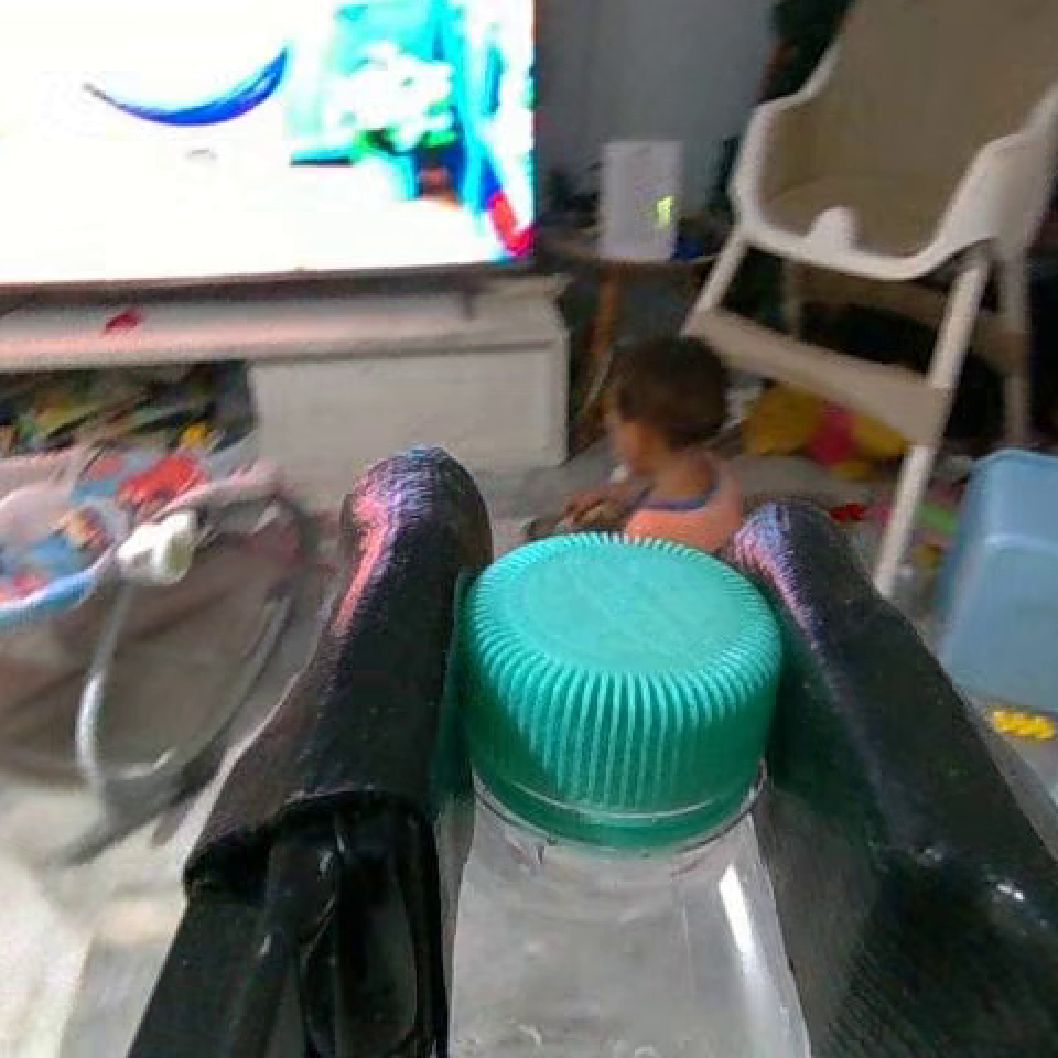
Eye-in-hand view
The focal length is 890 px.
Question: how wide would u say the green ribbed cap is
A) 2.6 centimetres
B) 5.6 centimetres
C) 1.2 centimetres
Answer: A)

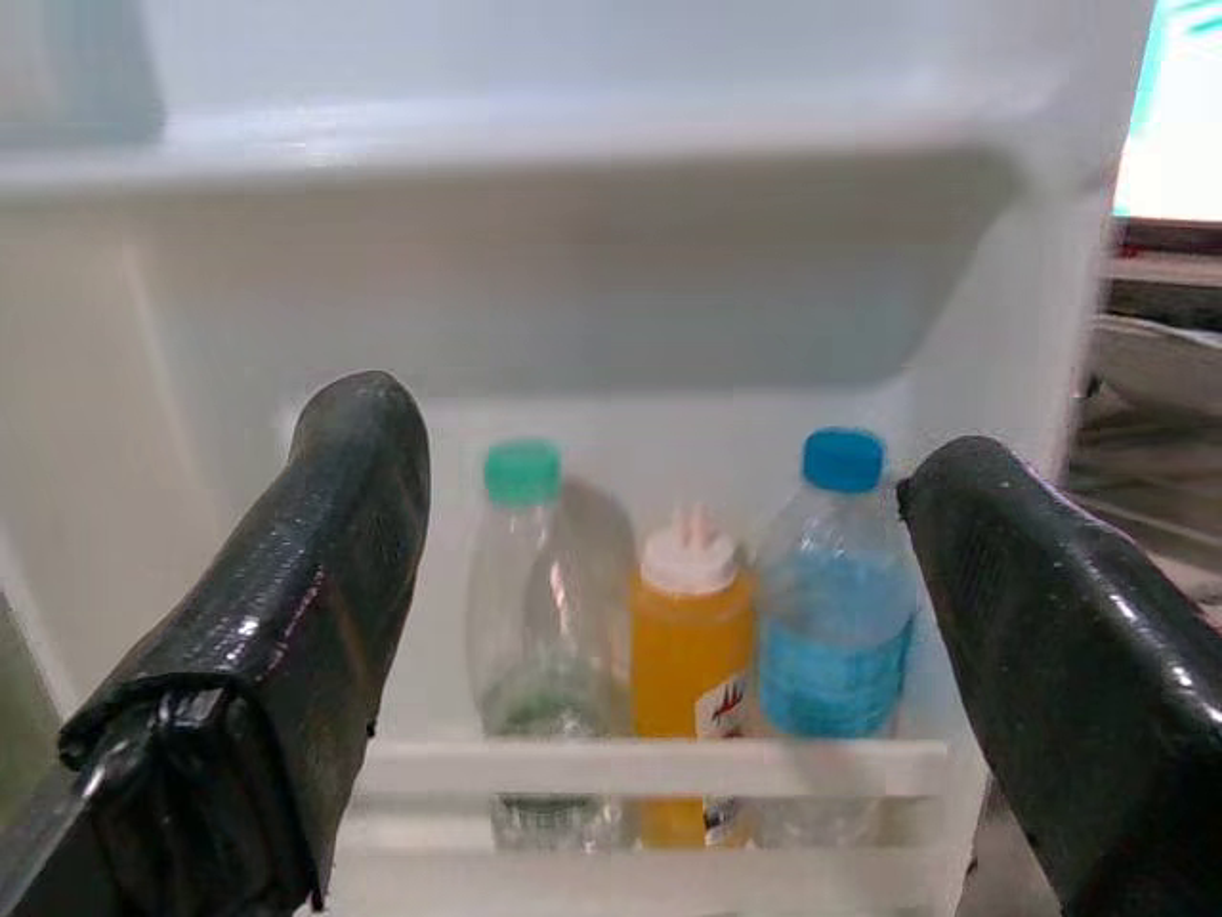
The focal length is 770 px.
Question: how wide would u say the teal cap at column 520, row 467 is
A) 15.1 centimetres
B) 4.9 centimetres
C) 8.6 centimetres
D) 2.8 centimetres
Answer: D)

